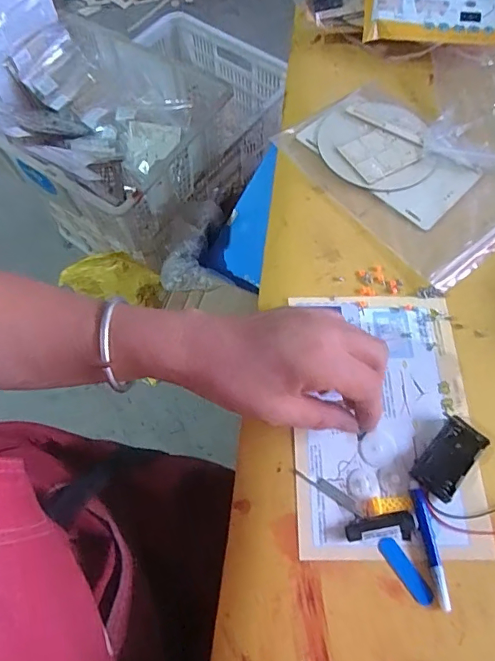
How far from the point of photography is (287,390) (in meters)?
0.29

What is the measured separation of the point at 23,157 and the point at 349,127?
0.64 meters

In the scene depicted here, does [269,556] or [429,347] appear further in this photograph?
[429,347]

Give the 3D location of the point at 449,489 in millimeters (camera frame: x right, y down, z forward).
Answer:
(145, 114, 331)

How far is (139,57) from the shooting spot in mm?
978

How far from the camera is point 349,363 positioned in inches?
11.44

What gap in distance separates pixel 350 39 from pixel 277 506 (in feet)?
1.72

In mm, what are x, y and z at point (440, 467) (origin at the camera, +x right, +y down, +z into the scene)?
(145, 103, 348)

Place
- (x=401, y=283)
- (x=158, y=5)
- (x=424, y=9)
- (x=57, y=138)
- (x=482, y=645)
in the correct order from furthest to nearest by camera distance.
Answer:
(x=158, y=5), (x=57, y=138), (x=424, y=9), (x=401, y=283), (x=482, y=645)

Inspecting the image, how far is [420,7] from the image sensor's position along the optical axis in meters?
0.51

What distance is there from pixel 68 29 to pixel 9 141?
0.39 meters

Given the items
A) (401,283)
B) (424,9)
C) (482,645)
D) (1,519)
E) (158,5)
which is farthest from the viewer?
(158,5)

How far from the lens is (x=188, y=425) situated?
1.16 meters

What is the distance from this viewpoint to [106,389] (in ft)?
3.77

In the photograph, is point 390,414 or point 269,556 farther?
point 390,414

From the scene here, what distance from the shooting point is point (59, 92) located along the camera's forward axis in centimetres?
101.4

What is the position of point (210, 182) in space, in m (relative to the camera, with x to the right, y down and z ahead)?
(-0.088, -0.357, 1.118)

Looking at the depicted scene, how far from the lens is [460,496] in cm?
33.9

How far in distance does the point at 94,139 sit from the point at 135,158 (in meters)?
0.11

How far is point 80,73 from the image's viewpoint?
1.02 metres

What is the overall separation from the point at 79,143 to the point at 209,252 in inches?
14.13

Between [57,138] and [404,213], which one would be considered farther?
[57,138]

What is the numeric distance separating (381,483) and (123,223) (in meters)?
0.74
